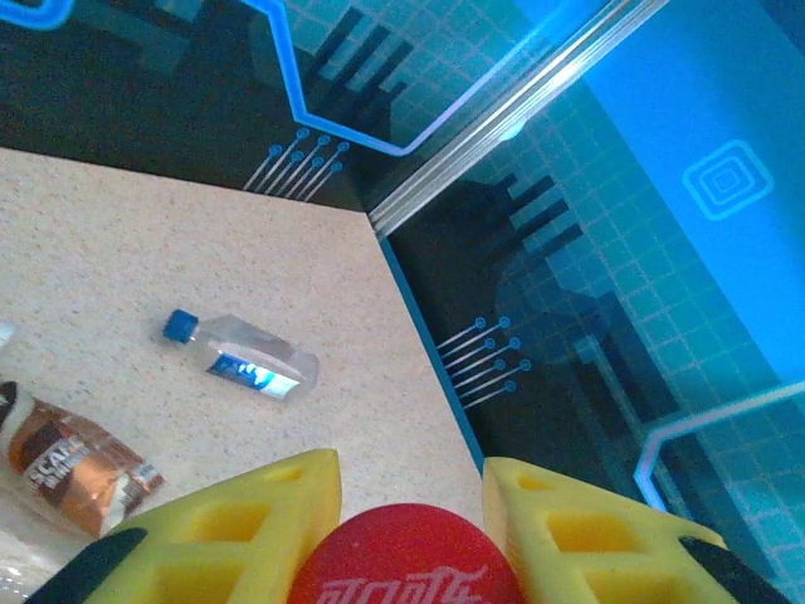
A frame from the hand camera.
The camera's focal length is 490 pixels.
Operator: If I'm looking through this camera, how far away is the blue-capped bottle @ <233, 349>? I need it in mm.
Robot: 487 millimetres
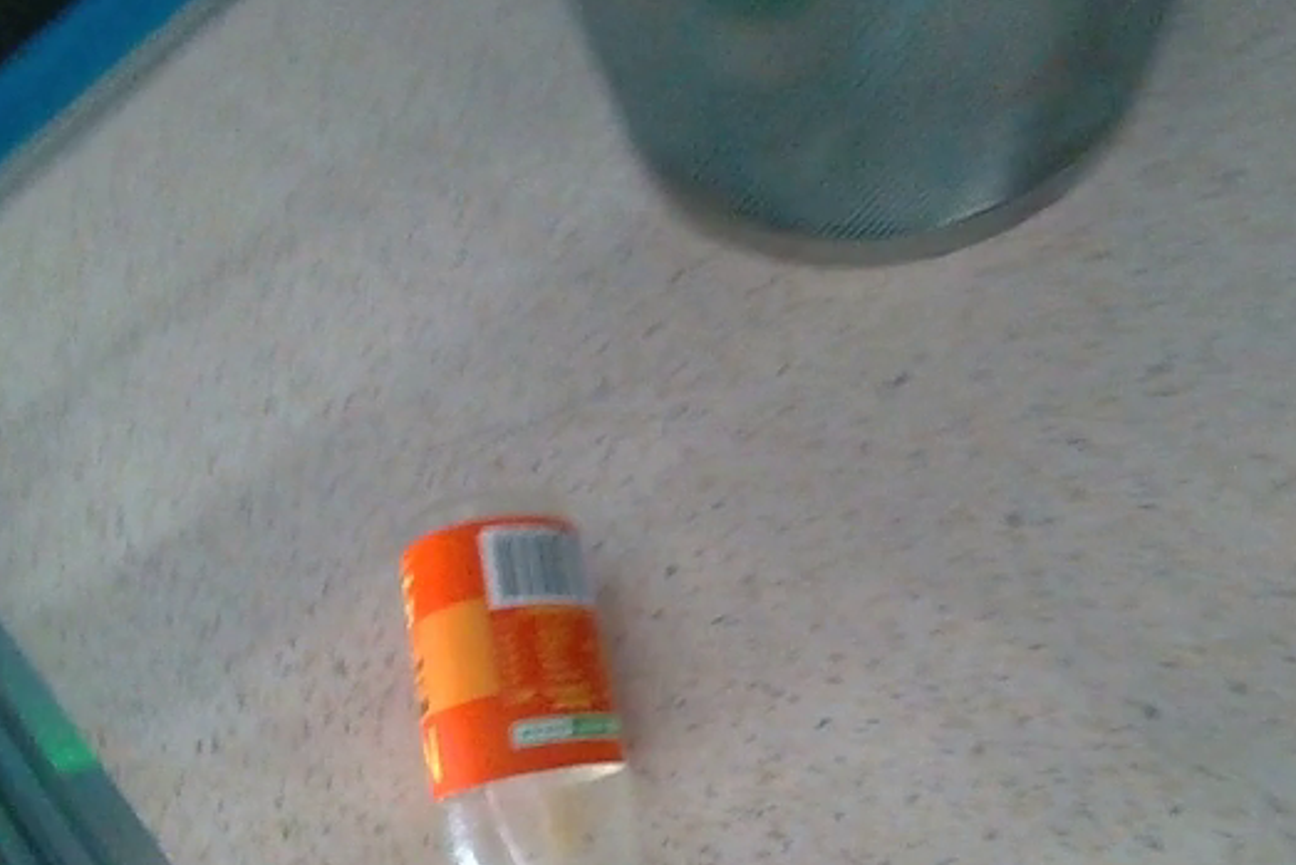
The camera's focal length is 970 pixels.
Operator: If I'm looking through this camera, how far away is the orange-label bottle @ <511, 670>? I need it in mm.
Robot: 269 millimetres
